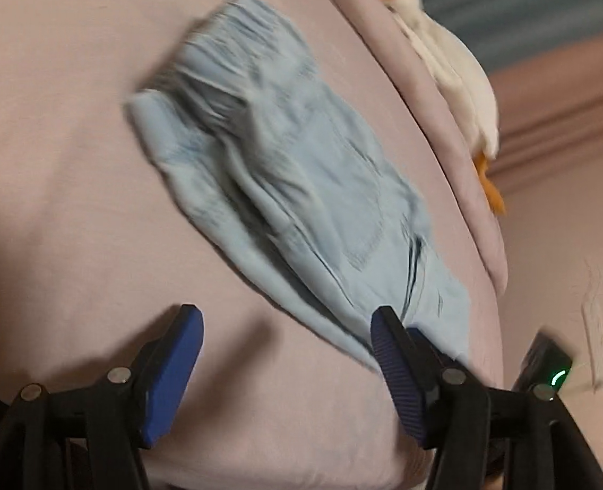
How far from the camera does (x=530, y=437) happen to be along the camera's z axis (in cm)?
5.5

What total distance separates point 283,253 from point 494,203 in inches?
41.89

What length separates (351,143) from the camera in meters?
0.252

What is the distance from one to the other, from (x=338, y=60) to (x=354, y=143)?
188 mm

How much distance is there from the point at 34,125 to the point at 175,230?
3.09 inches

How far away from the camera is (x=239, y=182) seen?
155 mm

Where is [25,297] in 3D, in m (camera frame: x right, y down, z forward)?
(-0.090, 0.019, 0.078)

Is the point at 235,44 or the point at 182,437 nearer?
the point at 182,437

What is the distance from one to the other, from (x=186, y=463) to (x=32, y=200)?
0.387ft

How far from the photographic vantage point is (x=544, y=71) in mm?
1044

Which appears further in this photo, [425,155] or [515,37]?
[515,37]

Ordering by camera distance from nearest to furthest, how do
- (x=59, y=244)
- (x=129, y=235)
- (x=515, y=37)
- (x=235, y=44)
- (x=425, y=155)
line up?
1. (x=59, y=244)
2. (x=129, y=235)
3. (x=235, y=44)
4. (x=425, y=155)
5. (x=515, y=37)

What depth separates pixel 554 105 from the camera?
3.763 ft

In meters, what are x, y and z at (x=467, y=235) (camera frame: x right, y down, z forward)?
(0.448, -0.021, 0.800)

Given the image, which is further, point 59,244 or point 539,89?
point 539,89

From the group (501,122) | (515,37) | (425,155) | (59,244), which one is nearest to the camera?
(59,244)

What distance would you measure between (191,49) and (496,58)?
59.56 inches

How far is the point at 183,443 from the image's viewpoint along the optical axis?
109mm

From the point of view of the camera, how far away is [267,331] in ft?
0.542

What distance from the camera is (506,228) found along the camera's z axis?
1.476 meters

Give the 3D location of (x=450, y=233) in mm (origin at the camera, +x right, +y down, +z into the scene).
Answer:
(295, -20, 600)

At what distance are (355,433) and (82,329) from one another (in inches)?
7.47

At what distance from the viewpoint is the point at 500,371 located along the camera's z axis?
0.807 meters
